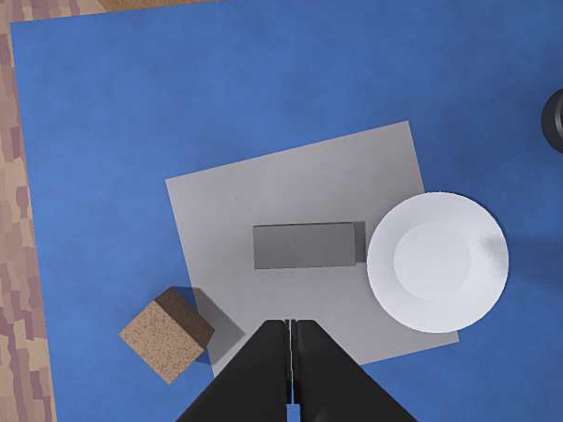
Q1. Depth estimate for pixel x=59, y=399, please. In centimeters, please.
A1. 34.1 centimeters

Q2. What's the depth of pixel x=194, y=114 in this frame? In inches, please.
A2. 13.5 inches

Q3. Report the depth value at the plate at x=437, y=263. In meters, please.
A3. 0.346 meters

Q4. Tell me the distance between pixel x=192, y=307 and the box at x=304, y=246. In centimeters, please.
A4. 16.3 centimeters

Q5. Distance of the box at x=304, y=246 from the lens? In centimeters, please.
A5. 32.5 centimeters

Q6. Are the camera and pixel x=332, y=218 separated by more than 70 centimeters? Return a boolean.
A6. false

